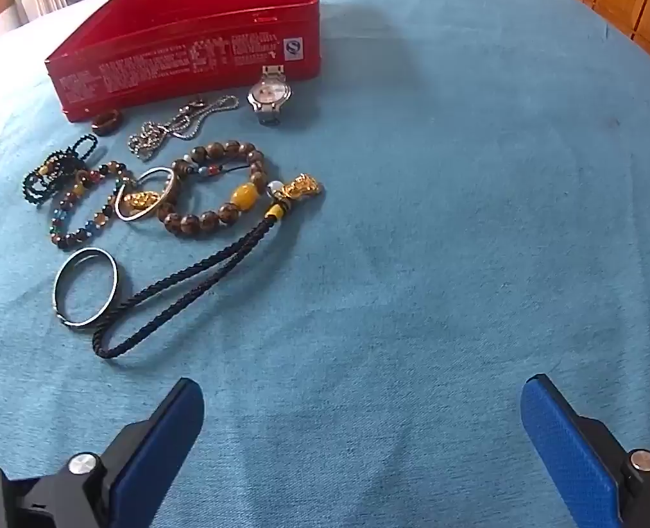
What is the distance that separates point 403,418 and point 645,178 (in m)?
0.290

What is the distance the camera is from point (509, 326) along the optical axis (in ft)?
0.604

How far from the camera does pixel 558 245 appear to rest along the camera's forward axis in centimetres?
21.1

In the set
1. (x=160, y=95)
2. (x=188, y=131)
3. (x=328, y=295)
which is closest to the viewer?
(x=328, y=295)

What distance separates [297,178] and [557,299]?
0.549ft

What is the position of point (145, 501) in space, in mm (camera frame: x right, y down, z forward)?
(-42, 53, 71)

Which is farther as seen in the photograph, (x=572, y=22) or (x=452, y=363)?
(x=572, y=22)

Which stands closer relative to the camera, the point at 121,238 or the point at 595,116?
the point at 121,238

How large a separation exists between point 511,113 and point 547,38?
24.4 cm

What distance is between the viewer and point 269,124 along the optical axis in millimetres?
274

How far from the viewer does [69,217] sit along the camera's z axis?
234 mm

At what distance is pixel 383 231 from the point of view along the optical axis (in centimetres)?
21.8

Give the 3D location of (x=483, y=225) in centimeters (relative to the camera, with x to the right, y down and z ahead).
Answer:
(9.3, -2.3, 22.0)

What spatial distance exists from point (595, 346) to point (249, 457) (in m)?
0.184

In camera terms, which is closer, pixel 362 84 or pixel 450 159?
pixel 450 159

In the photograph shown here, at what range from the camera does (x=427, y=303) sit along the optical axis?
7.60 inches

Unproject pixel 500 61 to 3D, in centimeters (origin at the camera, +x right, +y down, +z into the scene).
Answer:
(17.6, -21.1, 34.0)

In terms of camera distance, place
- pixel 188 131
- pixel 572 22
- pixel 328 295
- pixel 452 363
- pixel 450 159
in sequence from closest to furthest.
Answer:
1. pixel 452 363
2. pixel 328 295
3. pixel 450 159
4. pixel 188 131
5. pixel 572 22

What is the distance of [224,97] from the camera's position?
29.7cm

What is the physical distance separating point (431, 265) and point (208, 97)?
0.232 metres

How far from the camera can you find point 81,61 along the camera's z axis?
0.258 m

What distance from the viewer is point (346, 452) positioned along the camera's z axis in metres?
0.154

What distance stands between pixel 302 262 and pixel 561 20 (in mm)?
593
